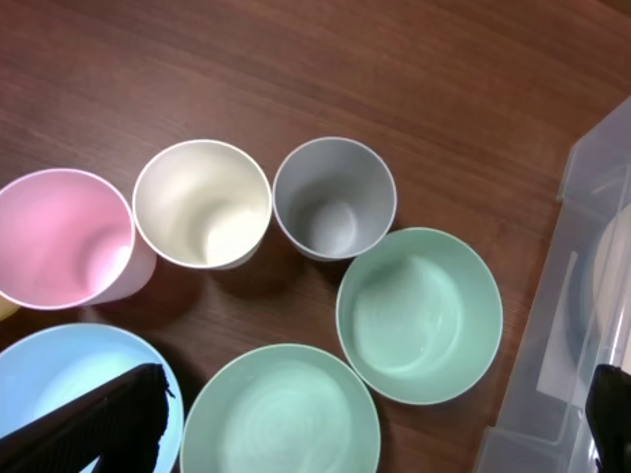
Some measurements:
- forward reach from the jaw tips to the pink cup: 182 mm
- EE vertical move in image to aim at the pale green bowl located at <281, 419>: down
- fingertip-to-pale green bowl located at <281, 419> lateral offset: left: 69 mm
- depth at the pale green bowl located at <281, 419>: 309 mm
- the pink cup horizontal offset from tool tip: left: 210 mm
